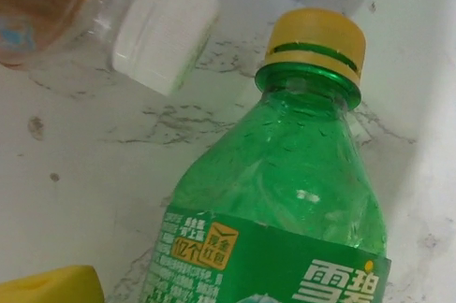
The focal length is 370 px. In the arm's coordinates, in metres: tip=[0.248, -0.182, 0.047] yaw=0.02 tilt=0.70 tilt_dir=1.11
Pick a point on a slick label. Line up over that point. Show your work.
Slick label: pixel (262, 296)
Where the gripper would land: (284, 287)
Error right in the image ≈ -0.012 m
Error up in the image ≈ 0.003 m
Image right, in the arm's axes = (cos(yaw), sin(yaw)) = (cos(0.02), sin(0.02)) = (1.000, 0.020)
Image up, in the arm's axes = (-sin(yaw), cos(yaw)) = (-0.020, 1.000)
Move = error right × image right + error up × image up = -0.012 × (1.000, 0.020) + 0.003 × (-0.020, 1.000) = (-0.012, 0.003) m
Target = tip + move = (0.248, -0.182) + (-0.012, 0.003) = (0.236, -0.179) m
Length of the move = √((-0.012)² + 0.003²) = 0.012 m
Lined up to begin with (within 0.02 m)? 0.012 < 0.02, so yes
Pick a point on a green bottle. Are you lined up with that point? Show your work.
Green bottle: pixel (272, 203)
Where the gripper would land: (284, 287)
Error right in the image ≈ -0.010 m
Error up in the image ≈ 0.022 m
Image right, in the arm's axes = (cos(yaw), sin(yaw)) = (cos(0.02), sin(0.02)) = (1.000, 0.020)
Image up, in the arm's axes = (-sin(yaw), cos(yaw)) = (-0.020, 1.000)
Move = error right × image right + error up × image up = -0.010 × (1.000, 0.020) + 0.022 × (-0.020, 1.000) = (-0.010, 0.022) m
Target = tip + move = (0.248, -0.182) + (-0.010, 0.022) = (0.238, -0.160) m
Length of the move = √((-0.010)² + 0.022²) = 0.024 m
Lined up (within 0.02 m)? 0.024 ≥ 0.02, so no
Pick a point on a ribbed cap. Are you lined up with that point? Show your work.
Ribbed cap: pixel (315, 39)
Where the gripper would land: (284, 287)
Error right in the image ≈ 0.006 m
Error up in the image ≈ 0.066 m
Image right, in the arm's axes = (cos(yaw), sin(yaw)) = (cos(0.02), sin(0.02)) = (1.000, 0.020)
Image up, in the arm's axes = (-sin(yaw), cos(yaw)) = (-0.020, 1.000)
Move = error right × image right + error up × image up = 0.006 × (1.000, 0.020) + 0.066 × (-0.020, 1.000) = (0.005, 0.066) m
Target = tip + move = (0.248, -0.182) + (0.005, 0.066) = (0.253, -0.116) m
Length of the move = √(0.005² + 0.066²) = 0.066 m
Lined up (within 0.02 m)? 0.066 ≥ 0.02, so no
